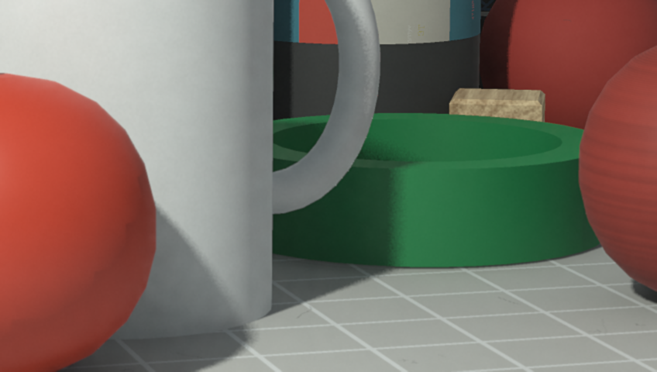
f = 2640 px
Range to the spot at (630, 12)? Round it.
~0.81 m.
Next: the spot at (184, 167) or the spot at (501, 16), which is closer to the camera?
The spot at (184, 167).
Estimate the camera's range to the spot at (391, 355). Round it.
~0.55 m.
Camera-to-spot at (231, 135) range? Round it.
~0.57 m.
